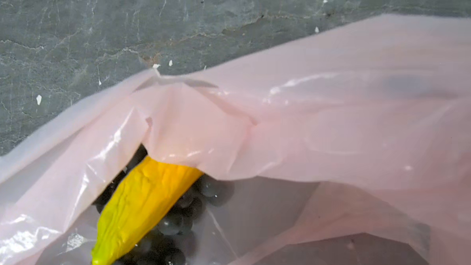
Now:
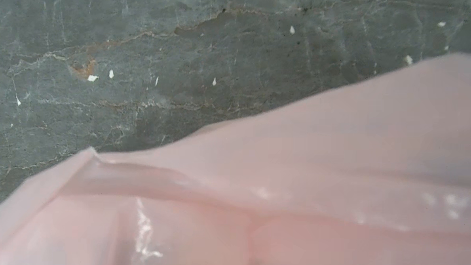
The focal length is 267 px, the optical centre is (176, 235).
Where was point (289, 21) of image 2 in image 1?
[315, 23]
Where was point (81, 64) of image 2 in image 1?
[149, 56]
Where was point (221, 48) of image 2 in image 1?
[257, 44]
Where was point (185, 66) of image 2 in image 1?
[227, 58]
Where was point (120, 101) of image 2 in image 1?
hidden
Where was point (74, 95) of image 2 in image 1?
hidden
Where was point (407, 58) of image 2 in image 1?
hidden
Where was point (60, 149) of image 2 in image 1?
hidden
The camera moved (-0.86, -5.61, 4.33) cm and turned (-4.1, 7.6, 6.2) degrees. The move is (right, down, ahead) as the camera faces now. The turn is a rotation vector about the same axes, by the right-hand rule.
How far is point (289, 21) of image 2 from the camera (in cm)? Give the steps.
Match in image 1: (315, 23)
Lens distortion: small, but non-square pixels can throw off triangulation
Estimated depth ≈ 17.3 cm
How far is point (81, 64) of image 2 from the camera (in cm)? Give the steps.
Match in image 1: (149, 56)
Lens distortion: small, but non-square pixels can throw off triangulation
Estimated depth ≈ 19.1 cm
